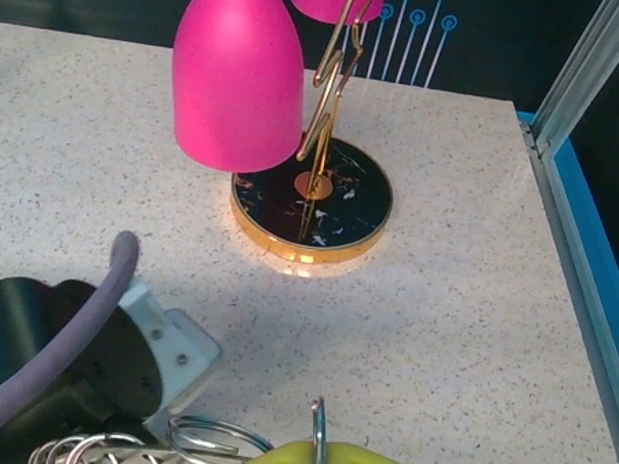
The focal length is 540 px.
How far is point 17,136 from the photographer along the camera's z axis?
0.53 metres

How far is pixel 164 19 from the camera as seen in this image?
634 millimetres

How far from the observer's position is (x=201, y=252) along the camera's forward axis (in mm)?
473

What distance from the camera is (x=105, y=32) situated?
2.127 feet

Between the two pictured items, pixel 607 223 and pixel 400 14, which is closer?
pixel 607 223

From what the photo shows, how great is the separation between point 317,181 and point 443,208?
136mm

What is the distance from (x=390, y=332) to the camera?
17.67 inches

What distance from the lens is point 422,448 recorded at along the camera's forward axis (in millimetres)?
388

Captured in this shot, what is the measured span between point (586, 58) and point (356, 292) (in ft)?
1.27

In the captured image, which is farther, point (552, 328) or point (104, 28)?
point (104, 28)

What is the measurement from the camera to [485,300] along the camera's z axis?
485mm

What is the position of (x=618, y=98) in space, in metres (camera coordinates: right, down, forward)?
(0.338, -0.146, 0.594)

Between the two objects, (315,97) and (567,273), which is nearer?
(567,273)

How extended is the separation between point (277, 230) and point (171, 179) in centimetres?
12.4

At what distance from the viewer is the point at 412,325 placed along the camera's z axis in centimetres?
45.7

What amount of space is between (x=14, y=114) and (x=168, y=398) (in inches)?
16.64

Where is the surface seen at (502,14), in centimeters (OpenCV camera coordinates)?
(21.4, -24.1, 61.1)
